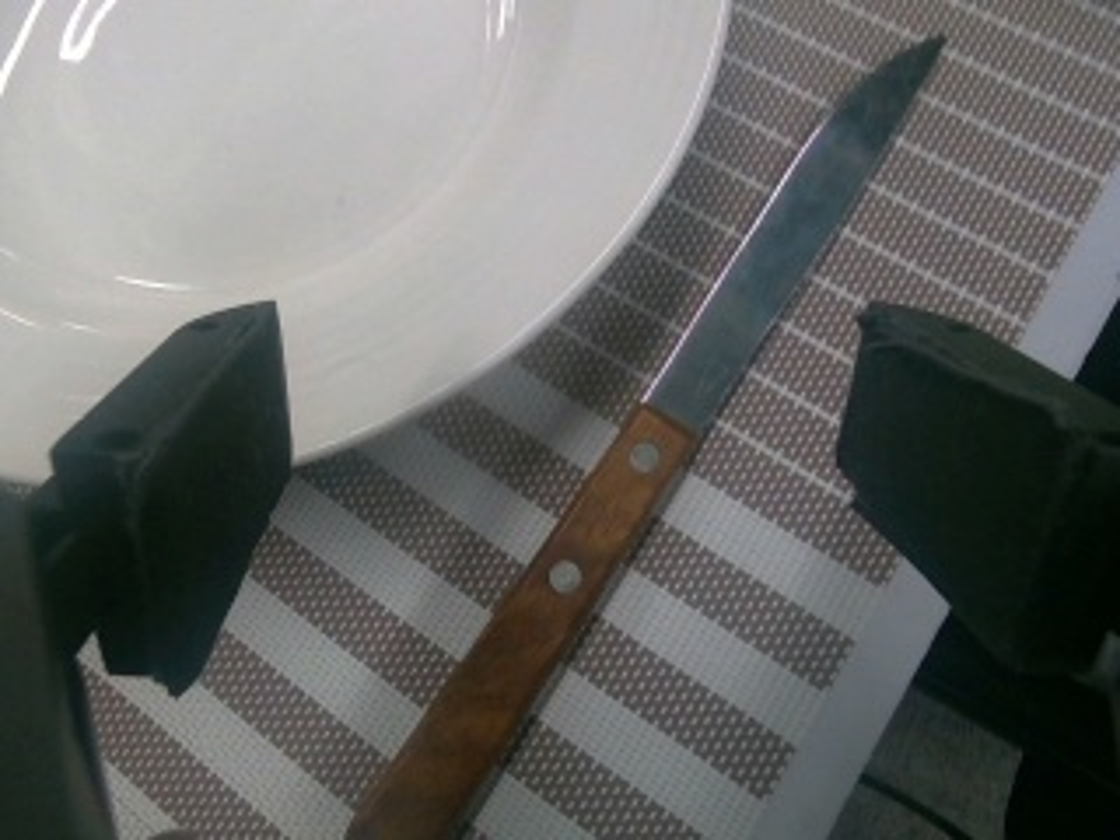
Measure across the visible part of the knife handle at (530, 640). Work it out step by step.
Actual size ≈ 1.4 cm
Edge pixels: (494, 615), (557, 659)
Apparent size = √((557 − 494)² + (659 − 615)²) = 77 px
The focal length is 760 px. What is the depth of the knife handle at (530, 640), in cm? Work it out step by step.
Distance from the camera = focal length × actual size ÷ apparent size = 760 × 1.4 ÷ 77 = 13.8 cm
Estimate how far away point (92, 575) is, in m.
0.072
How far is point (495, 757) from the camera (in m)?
0.135
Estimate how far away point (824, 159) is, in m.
0.164
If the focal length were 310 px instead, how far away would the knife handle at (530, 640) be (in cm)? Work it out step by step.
Distance from the camera = focal length × actual size ÷ apparent size = 310 × 1.4 ÷ 77 = 5.6 cm
